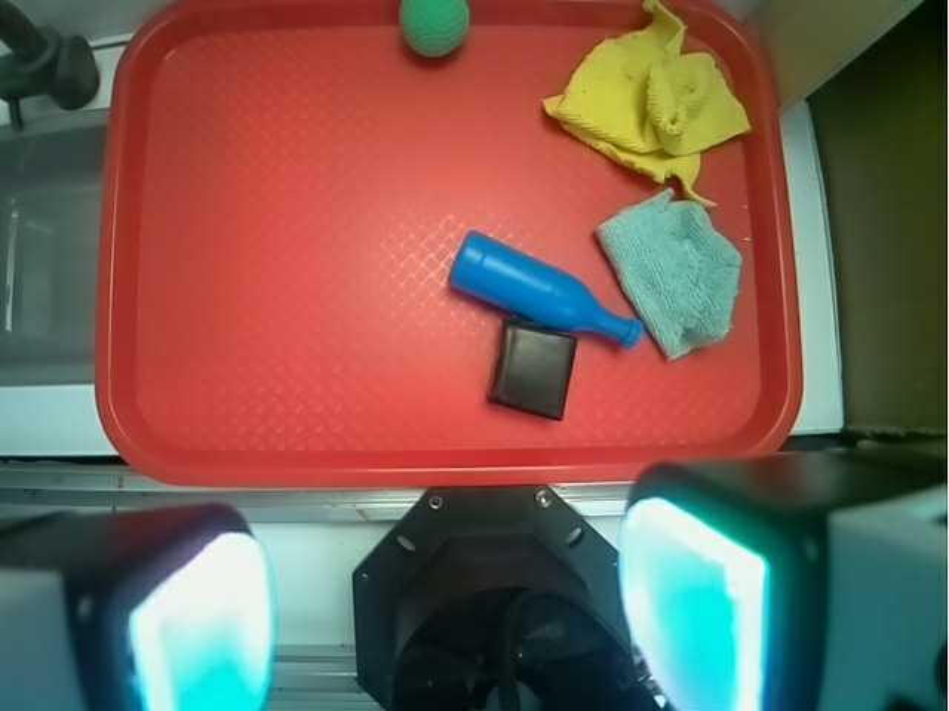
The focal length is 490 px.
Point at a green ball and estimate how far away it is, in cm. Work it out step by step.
Location: (433, 22)
Edge pixels: (402, 28), (467, 28)
Apparent size = 467 - 402 = 65 px
Physical size: about 3.8 cm
Depth = focal length * physical size / apparent size = 490 * 3.8 / 65 = 28.6 cm
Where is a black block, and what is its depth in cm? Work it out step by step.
Location: (534, 372)
Edge pixels: (524, 410), (542, 329)
Apparent size = sqrt((542 - 524)^2 + (410 - 329)^2) = 83 px
Physical size: about 4.6 cm
Depth = focal length * physical size / apparent size = 490 * 4.6 / 83 = 27.2 cm
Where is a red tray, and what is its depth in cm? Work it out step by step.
Location: (298, 416)
Edge pixels: (449, 59), (449, 483)
Apparent size = 483 - 59 = 424 px
Physical size: about 25.7 cm
Depth = focal length * physical size / apparent size = 490 * 25.7 / 424 = 29.7 cm
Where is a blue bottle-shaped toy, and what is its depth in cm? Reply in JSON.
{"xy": [544, 291], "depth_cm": 26.6}
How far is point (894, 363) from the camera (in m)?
0.275
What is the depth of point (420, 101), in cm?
29.5
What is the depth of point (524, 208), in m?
0.294
